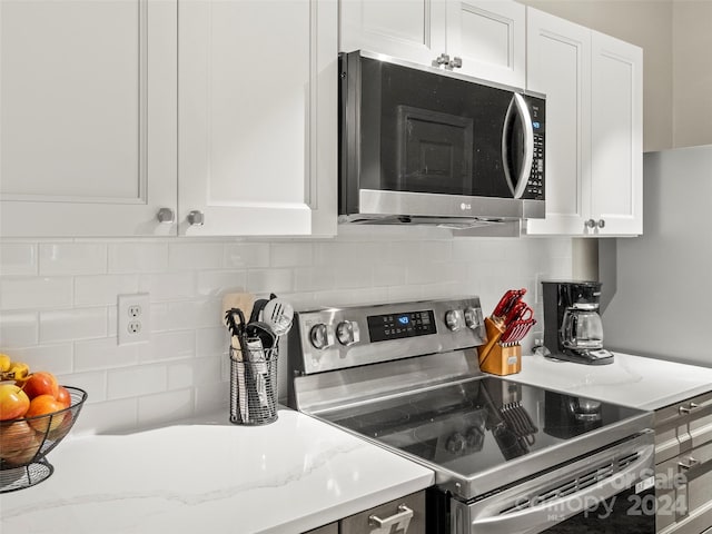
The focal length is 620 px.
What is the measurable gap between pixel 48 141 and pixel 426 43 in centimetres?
101

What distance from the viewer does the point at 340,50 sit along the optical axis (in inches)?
59.6

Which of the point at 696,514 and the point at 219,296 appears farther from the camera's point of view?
the point at 696,514

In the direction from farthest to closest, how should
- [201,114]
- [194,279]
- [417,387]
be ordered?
[417,387], [194,279], [201,114]

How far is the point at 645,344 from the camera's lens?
260 cm

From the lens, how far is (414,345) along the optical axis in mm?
1998

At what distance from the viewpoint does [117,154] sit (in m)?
1.20

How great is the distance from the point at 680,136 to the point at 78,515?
10.5 feet

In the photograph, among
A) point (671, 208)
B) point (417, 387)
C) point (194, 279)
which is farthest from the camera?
point (671, 208)

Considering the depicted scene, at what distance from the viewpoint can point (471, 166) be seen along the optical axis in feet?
5.50

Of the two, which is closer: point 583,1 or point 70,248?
point 70,248

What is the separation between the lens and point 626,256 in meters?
2.67

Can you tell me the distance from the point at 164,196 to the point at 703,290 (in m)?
2.10

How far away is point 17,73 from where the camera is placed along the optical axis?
1089 mm

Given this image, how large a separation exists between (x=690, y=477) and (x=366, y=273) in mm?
1282

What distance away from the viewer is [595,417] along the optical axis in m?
1.71

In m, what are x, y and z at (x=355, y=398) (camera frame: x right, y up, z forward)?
(0.00, -0.40, 1.87)

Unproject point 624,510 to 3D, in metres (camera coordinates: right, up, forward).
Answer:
(0.70, -0.63, 1.61)

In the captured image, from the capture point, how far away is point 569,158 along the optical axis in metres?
2.12

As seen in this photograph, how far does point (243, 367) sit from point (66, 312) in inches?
17.3

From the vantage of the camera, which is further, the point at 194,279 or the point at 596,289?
the point at 596,289

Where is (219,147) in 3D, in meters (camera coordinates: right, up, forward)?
(-0.29, 0.26, 1.33)

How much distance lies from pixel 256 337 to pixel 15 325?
0.55 meters
